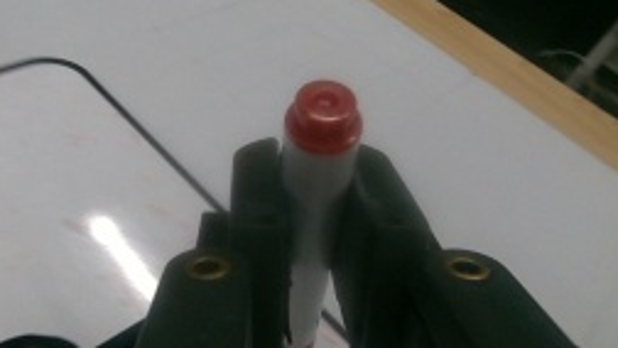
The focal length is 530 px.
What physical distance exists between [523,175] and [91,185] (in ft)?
0.687

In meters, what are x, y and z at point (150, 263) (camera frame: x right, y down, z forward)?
(-0.054, 0.031, 0.178)

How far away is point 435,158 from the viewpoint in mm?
269

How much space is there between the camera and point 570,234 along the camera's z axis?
26.2 cm

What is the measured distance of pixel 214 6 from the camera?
0.989 ft

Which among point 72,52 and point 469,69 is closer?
point 72,52

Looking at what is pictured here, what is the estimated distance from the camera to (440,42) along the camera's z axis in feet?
1.260

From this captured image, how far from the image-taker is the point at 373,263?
0.080 meters

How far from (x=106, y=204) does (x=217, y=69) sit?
10.3cm

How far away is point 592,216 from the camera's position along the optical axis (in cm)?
27.6

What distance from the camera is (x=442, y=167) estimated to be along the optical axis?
26.5 centimetres

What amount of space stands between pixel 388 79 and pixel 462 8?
5.162 feet

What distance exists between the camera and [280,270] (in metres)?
0.081

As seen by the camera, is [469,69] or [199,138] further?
[469,69]

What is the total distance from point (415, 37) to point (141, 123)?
0.644 ft

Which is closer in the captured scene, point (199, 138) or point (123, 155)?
point (123, 155)

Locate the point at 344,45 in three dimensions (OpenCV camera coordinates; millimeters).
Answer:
(20, -75, 314)

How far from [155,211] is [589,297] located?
0.185 m

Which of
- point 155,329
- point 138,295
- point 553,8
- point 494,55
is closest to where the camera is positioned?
point 155,329

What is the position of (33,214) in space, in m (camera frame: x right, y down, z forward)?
(-0.095, 0.014, 0.175)

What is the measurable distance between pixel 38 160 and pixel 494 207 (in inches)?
7.88

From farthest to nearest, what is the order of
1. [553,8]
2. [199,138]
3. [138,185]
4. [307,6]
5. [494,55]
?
[553,8] > [494,55] > [307,6] > [199,138] > [138,185]

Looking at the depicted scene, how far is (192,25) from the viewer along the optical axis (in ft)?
0.925
